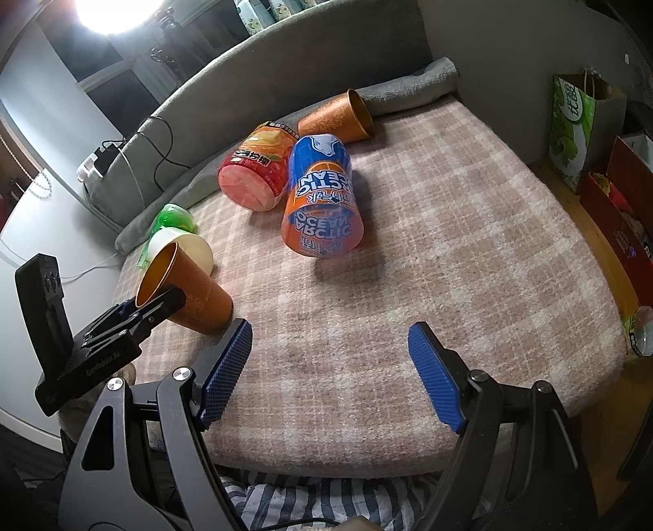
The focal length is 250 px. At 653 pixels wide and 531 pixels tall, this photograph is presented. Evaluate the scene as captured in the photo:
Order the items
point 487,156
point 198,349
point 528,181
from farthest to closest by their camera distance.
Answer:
point 198,349 > point 487,156 > point 528,181

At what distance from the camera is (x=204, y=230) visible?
370 millimetres

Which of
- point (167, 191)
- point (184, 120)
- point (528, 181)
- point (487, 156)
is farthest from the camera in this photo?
point (167, 191)

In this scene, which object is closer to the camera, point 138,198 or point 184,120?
point 184,120

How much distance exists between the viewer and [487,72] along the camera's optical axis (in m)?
0.280

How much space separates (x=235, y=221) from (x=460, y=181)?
28.7cm

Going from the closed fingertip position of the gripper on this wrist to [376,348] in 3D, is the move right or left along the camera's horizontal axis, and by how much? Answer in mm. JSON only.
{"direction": "right", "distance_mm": 32}

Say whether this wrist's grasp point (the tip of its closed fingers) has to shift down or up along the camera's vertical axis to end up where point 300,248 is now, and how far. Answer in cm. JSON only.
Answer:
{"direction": "up", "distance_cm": 4.5}

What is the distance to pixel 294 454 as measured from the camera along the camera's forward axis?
14.3 centimetres

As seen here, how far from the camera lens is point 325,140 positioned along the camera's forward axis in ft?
0.749

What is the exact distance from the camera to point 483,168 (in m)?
0.201

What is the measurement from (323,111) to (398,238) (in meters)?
0.194

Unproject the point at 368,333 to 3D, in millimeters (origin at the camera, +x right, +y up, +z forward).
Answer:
(29, -53, 173)

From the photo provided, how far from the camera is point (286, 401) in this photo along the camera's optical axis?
169 mm

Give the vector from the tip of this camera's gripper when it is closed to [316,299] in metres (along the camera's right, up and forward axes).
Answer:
(-0.011, 0.002, 0.079)

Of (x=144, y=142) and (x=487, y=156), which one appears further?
(x=144, y=142)

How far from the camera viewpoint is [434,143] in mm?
247

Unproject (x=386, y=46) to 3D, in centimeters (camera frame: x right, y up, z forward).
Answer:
(8.8, 31.9, 27.0)

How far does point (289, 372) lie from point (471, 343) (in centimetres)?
13.5

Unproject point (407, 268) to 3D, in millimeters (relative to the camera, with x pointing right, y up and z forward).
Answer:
(61, -8, 186)

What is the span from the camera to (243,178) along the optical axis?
26.3 cm

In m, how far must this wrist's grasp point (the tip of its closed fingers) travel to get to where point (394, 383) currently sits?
0.064

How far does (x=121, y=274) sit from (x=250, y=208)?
0.497 metres

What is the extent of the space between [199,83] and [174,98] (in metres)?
0.059

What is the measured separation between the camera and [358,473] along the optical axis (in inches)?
4.77

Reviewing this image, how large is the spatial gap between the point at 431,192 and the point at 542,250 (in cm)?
11.5

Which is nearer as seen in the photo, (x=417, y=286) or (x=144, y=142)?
(x=417, y=286)
